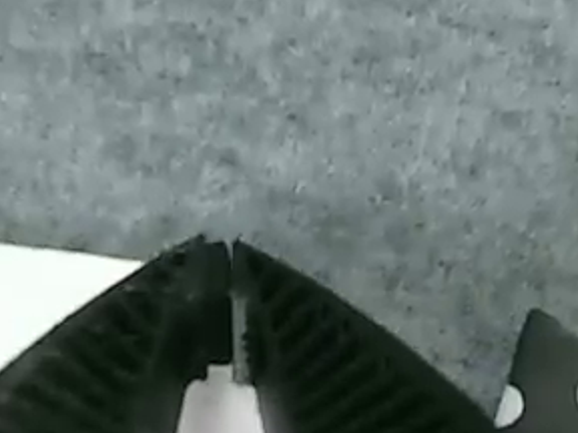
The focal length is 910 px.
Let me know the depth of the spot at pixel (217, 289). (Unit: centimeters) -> 12.3 cm.
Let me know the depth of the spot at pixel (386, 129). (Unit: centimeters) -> 14.0 cm.
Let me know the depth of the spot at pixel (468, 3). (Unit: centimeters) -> 14.1 cm.
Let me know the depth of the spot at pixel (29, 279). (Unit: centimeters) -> 13.1 cm.
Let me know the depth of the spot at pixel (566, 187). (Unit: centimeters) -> 14.6 cm.
